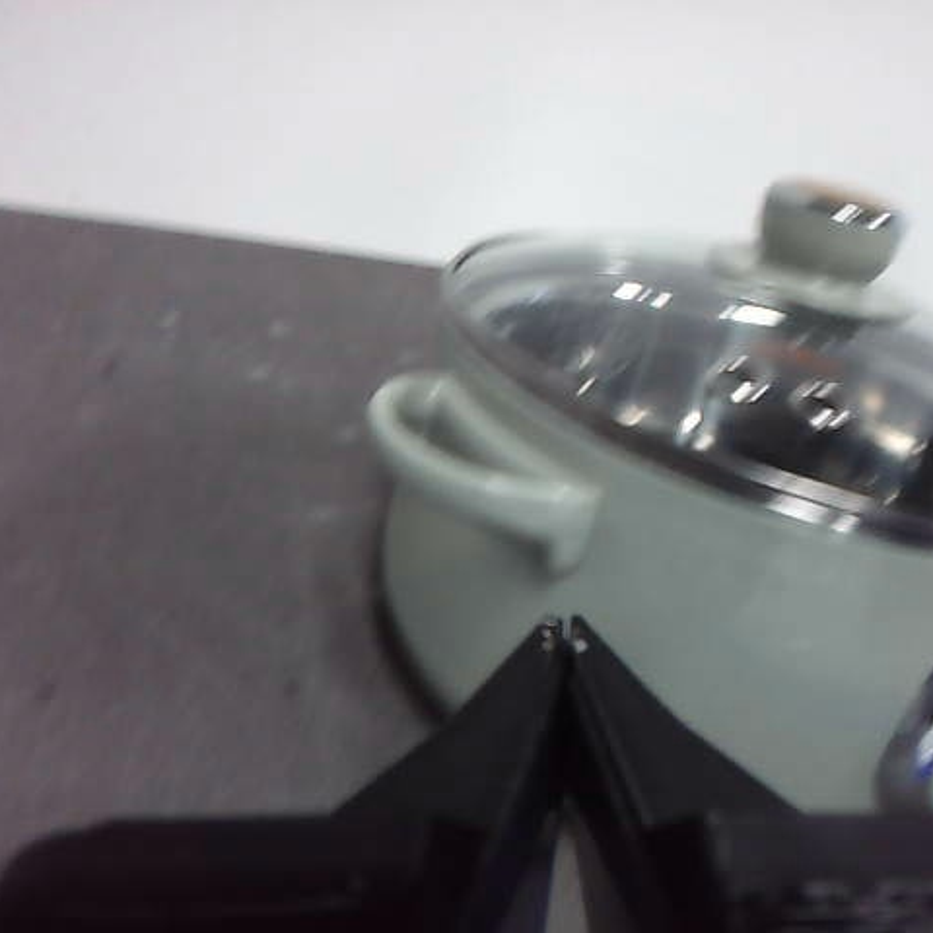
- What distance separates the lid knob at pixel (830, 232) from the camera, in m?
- 0.270 metres.
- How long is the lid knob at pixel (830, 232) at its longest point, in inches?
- 1.7 inches.
